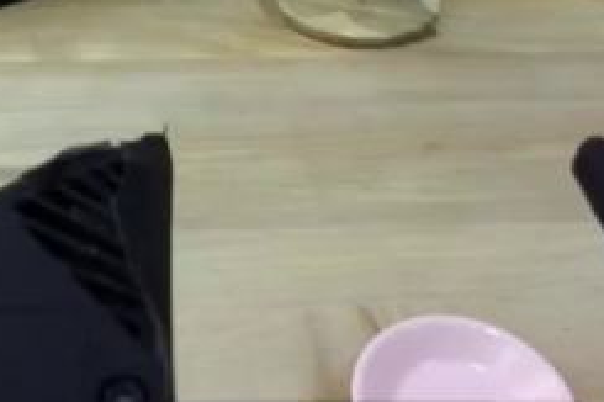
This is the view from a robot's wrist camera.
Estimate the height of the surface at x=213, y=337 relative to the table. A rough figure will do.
0 millimetres
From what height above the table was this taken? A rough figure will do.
292 millimetres
